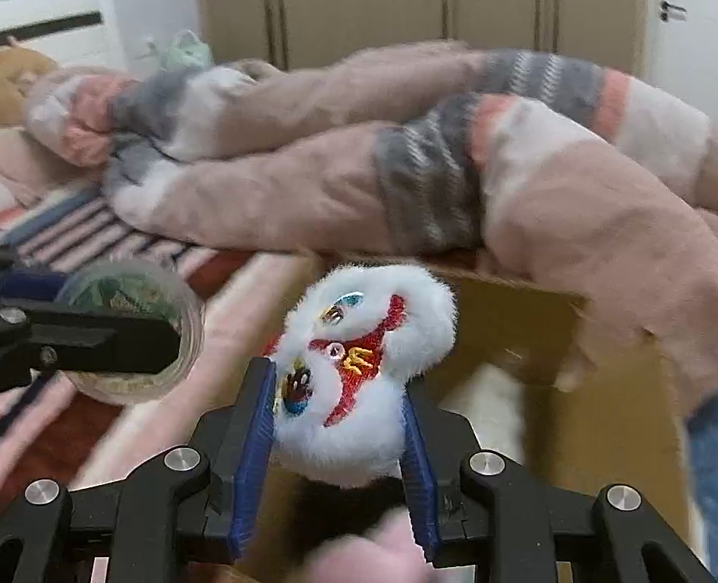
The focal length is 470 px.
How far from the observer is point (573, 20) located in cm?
161.6

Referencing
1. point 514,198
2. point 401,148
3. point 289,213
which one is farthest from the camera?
point 289,213

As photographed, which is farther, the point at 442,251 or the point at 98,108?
the point at 98,108

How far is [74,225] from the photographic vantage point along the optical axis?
732mm

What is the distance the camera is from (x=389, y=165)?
0.540 meters

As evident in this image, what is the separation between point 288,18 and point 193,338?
2.262 metres

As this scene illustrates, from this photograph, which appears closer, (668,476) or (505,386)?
(668,476)

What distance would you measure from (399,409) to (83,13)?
1805 mm

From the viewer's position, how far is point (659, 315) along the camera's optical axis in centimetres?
31.9

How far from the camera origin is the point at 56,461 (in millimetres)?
326

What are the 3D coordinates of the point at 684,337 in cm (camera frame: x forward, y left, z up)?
(30.6, -26.0, -4.2)

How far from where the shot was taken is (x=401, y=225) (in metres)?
0.575

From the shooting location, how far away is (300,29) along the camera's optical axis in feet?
6.452

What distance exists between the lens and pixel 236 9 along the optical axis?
1974 mm

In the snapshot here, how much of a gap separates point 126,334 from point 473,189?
1.696 ft

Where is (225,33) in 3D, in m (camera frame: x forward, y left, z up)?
(2.066, 0.671, 1.315)

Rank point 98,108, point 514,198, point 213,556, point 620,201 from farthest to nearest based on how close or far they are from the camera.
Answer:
point 98,108, point 514,198, point 620,201, point 213,556

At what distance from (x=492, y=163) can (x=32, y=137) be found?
1.053 m

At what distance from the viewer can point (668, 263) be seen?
1.049ft

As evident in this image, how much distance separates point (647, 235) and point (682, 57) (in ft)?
8.314

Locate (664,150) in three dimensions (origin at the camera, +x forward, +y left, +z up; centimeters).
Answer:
(51.3, -41.7, 17.9)

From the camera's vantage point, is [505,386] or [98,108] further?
[98,108]

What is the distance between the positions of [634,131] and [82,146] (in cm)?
99.3
